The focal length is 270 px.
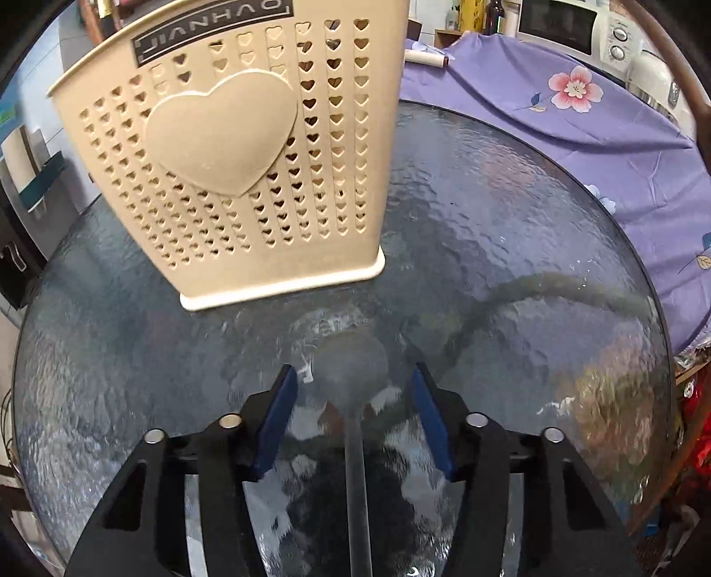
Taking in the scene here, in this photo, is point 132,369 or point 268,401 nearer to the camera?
point 268,401

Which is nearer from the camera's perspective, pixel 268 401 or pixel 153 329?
pixel 268 401

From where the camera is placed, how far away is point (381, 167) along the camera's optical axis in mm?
104

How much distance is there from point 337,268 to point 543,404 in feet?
0.464

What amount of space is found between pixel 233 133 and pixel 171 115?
26 mm

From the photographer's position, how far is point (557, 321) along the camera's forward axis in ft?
0.473

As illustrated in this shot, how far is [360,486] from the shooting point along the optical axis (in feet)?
0.327

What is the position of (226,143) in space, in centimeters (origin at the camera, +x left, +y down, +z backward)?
(4.6, -5.5, -7.8)

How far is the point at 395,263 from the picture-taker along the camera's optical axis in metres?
0.171

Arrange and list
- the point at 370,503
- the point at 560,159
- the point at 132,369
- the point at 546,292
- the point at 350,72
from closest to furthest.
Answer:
the point at 350,72 < the point at 370,503 < the point at 132,369 < the point at 546,292 < the point at 560,159

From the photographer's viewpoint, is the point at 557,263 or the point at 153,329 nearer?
the point at 153,329

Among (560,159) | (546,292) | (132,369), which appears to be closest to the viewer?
(132,369)

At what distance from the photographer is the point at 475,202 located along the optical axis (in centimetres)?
21.3

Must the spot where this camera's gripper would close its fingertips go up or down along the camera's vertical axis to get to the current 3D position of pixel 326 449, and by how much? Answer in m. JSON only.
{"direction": "down", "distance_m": 0.034}

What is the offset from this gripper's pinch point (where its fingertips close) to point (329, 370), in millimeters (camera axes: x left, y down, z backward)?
(12, 1, -1)

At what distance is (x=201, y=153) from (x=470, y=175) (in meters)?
0.250

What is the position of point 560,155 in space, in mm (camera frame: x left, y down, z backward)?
(-483, -338, -439)

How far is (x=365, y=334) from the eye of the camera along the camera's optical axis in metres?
0.143

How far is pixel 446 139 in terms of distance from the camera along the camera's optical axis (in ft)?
0.971

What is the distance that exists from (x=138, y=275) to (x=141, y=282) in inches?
0.48

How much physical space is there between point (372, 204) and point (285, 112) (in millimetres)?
59

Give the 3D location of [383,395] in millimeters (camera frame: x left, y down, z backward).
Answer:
(-13, 47, -124)

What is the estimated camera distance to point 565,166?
0.435 metres

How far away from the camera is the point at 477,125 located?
34.4 centimetres

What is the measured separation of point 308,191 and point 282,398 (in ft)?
0.274

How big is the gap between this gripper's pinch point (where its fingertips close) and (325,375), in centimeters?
1.5

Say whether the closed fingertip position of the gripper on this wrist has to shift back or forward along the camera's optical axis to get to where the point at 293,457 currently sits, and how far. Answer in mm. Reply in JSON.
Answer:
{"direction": "back", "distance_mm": 23}
